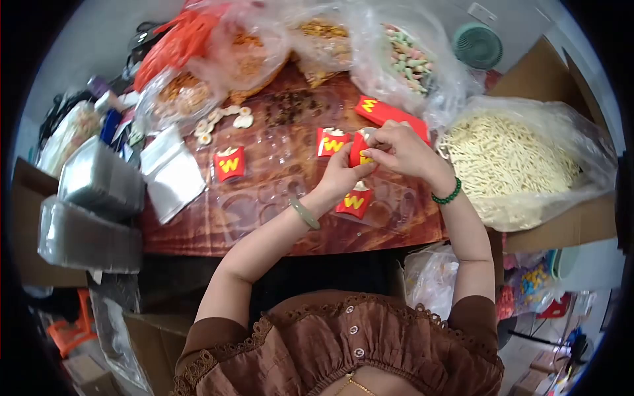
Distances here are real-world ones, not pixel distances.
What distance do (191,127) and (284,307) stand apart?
49.4 cm

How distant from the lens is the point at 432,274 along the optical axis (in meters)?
0.672

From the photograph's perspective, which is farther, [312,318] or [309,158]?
[309,158]

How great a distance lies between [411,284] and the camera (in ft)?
2.351

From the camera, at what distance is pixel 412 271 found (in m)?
0.730

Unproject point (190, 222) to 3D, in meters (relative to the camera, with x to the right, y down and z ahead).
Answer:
(-0.320, 0.050, 0.418)

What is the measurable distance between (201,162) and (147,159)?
0.732ft

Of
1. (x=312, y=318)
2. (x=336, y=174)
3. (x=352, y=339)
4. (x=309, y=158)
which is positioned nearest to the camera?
(x=352, y=339)

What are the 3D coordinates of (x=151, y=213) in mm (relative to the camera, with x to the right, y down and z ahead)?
(-450, 29, 394)

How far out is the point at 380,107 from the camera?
1.594 ft

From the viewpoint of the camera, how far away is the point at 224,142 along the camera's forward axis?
1.523 feet

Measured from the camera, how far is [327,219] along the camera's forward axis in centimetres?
44.5

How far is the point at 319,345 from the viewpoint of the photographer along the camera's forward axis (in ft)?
0.627

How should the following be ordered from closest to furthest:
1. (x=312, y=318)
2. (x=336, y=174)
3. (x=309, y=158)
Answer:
(x=312, y=318), (x=336, y=174), (x=309, y=158)

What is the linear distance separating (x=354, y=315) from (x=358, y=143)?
10.65 inches

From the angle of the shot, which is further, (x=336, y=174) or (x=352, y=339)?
(x=336, y=174)

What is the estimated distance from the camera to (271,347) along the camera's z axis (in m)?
0.165

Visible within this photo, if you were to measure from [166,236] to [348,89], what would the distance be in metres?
0.648

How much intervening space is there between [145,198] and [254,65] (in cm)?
45.5

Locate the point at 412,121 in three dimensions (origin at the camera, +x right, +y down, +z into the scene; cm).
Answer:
(25.0, -22.2, 48.8)

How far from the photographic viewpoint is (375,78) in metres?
0.442

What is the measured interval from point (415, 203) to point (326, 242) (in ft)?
0.777
